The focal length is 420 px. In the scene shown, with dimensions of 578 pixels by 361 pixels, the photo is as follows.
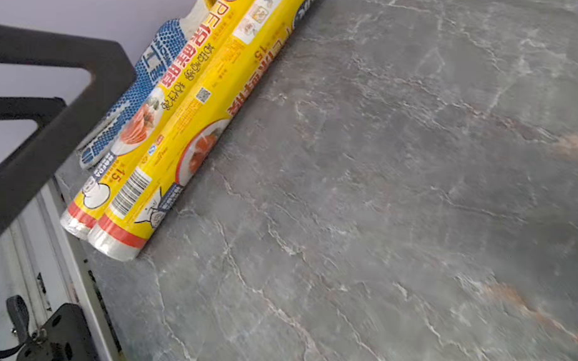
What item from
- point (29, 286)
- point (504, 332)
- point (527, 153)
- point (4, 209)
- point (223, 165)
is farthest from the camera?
point (29, 286)

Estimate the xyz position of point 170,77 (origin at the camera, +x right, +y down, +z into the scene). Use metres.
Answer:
(-0.100, -0.084, 0.410)

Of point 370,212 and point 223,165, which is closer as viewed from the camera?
point 370,212

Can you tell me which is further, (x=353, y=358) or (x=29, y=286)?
(x=29, y=286)

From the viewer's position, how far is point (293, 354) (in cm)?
28.4

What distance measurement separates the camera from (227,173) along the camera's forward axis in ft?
1.25

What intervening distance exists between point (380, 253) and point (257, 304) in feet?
0.33

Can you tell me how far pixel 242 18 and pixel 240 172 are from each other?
13.5 centimetres

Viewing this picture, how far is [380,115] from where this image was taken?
12.63 inches

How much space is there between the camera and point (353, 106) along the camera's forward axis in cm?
33.8

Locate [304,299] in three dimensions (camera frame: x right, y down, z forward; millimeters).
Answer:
(13, 78, 295)

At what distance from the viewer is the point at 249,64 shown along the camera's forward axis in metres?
0.38

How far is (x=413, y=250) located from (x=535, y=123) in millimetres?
112

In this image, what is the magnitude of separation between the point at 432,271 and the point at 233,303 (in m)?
0.15

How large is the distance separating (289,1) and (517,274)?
11.14 inches

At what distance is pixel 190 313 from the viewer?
345 mm

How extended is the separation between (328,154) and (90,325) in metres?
0.25

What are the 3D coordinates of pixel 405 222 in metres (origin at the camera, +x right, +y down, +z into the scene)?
(0.080, 0.027, 0.276)

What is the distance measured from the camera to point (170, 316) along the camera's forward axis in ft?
1.16

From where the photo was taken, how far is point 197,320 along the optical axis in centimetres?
33.9

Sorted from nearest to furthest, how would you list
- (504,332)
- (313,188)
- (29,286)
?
1. (504,332)
2. (313,188)
3. (29,286)

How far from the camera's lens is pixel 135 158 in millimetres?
406
